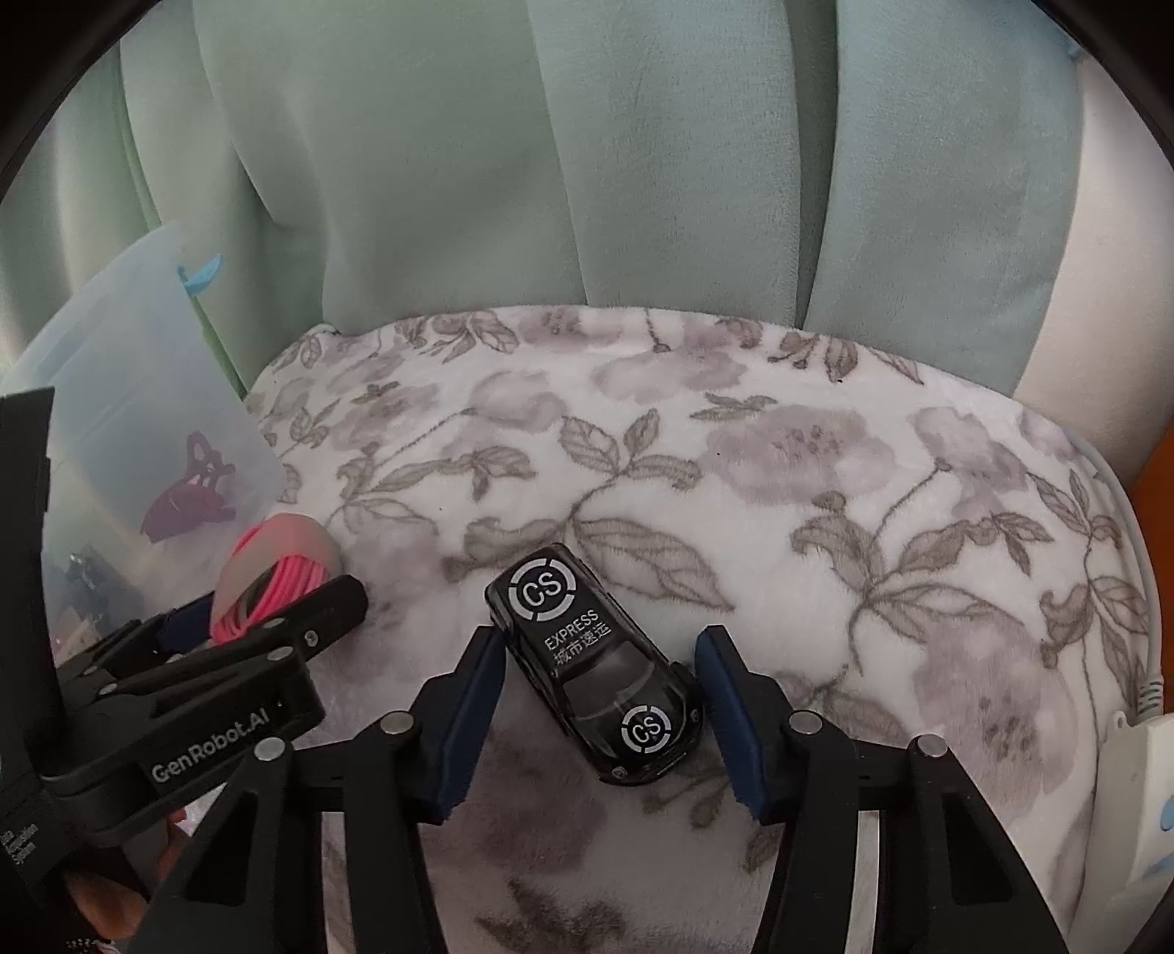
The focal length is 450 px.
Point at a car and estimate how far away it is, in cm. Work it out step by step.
Location: (598, 656)
Edge pixels: (545, 704), (640, 628)
Apparent size = sqrt((640 - 545)^2 + (704 - 628)^2) = 122 px
Actual size: about 2.9 cm
Distance from the camera = focal length * actual size / apparent size = 450 * 2.9 / 122 = 10.7 cm
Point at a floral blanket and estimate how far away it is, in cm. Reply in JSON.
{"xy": [844, 470], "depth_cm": 14.5}
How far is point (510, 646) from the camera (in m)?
0.12
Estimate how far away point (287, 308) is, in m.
0.32
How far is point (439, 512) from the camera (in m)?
0.17
